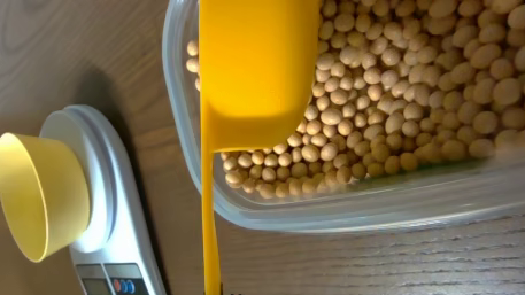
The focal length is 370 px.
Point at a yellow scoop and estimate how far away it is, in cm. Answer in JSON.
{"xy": [251, 110], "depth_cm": 10.3}
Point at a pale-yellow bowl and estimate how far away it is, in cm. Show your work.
Location: (41, 181)
Endpoints: (34, 136), (53, 252)
Size in pixels = sqrt((53 - 34)**2 + (252 - 136)**2) = 118 px
Physical size ~ 10.0 cm
Distance = focal length * physical size / size in pixels = 370 * 10.0 / 118 = 31.4 cm
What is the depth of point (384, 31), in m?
0.131
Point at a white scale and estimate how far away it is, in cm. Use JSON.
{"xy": [113, 256], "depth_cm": 35.9}
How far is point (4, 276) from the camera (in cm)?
78.5
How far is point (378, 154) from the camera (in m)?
0.138
